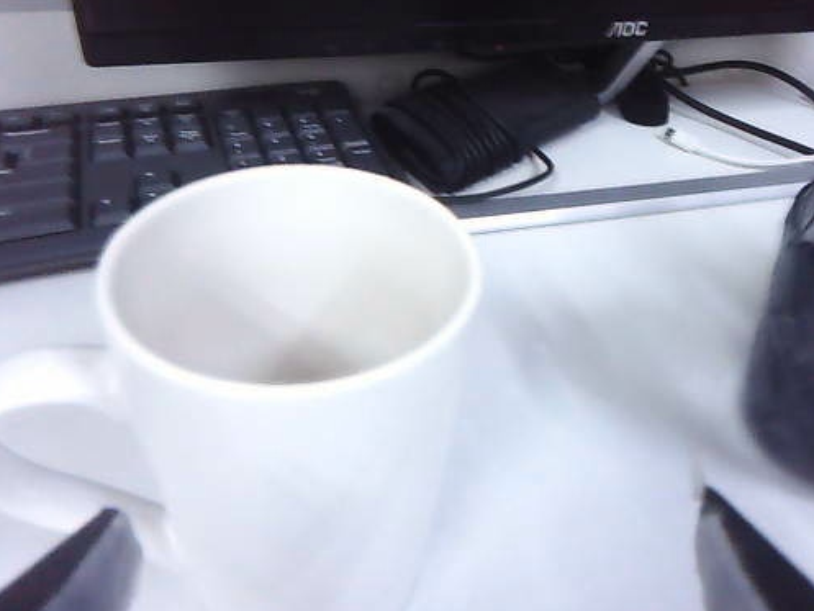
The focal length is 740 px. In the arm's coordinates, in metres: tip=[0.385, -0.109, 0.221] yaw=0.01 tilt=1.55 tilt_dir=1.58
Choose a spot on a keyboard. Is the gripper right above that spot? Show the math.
Keyboard: at (43, 182)
Where the gripper would land: below the picture
Gap right in the picture ≈ -0.188 m
Gap up in the picture ≈ 0.247 m
Picture right, in the arm's axes = (cos(yaw), sin(yaw)) = (cos(0.01), sin(0.01)) = (1.000, 0.010)
Picture up, in the arm's axes = (-sin(yaw), cos(yaw)) = (-0.010, 1.000)
Move = gap right * picture right + gap up * picture up = -0.188 * (1.000, 0.010) + 0.247 * (-0.010, 1.000) = (-0.190, 0.245) m
New position = tip + move = (0.385, -0.109) + (-0.190, 0.245) = (0.195, 0.136) m
Distance to move = sqrt((-0.190)^2 + 0.245^2) = 0.310 m
Lined up (within 0.02 m)? 0.310 >= 0.02, so no
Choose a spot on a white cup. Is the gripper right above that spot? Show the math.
White cup: at (287, 305)
Where the gripper would land: below the picture
Gap right in the picture ≈ -0.040 m
Gap up in the picture ≈ 0.101 m
Picture right, in the arm's axes = (cos(yaw), sin(yaw)) = (cos(0.01), sin(0.01)) = (1.000, 0.010)
Picture up, in the arm's axes = (-sin(yaw), cos(yaw)) = (-0.010, 1.000)
Move = gap right * picture right + gap up * picture up = -0.040 * (1.000, 0.010) + 0.101 * (-0.010, 1.000) = (-0.041, 0.101) m
New position = tip + move = (0.385, -0.109) + (-0.041, 0.101) = (0.344, -0.008) m
Distance to move = sqrt((-0.041)^2 + 0.101^2) = 0.109 m
Lined up (within 0.02 m)? 0.109 >= 0.02, so no
